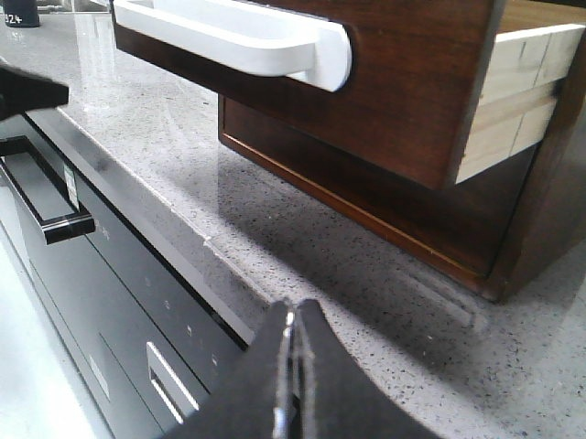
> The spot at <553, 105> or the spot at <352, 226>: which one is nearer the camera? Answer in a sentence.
Depth-wise, of the spot at <553, 105> and the spot at <352, 226>, the nearer is the spot at <553, 105>.
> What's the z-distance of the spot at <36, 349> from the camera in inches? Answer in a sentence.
The camera is separated from the spot at <36, 349> by 48.7 inches.
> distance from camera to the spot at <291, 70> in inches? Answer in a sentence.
The range from the camera to the spot at <291, 70> is 8.3 inches.
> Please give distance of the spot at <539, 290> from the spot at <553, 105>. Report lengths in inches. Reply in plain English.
Straight-line distance, the spot at <539, 290> to the spot at <553, 105>: 5.7 inches.
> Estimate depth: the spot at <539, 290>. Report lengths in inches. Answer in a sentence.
The estimated depth of the spot at <539, 290> from the camera is 12.8 inches.
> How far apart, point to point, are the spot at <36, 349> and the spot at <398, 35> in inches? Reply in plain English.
Straight-line distance, the spot at <36, 349> to the spot at <398, 35>: 54.0 inches.
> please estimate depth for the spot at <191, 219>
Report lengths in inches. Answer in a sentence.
In camera coordinates, the spot at <191, 219> has a depth of 14.6 inches.
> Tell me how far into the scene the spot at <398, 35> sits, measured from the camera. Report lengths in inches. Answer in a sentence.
The spot at <398, 35> lies at roughly 7.4 inches from the camera.
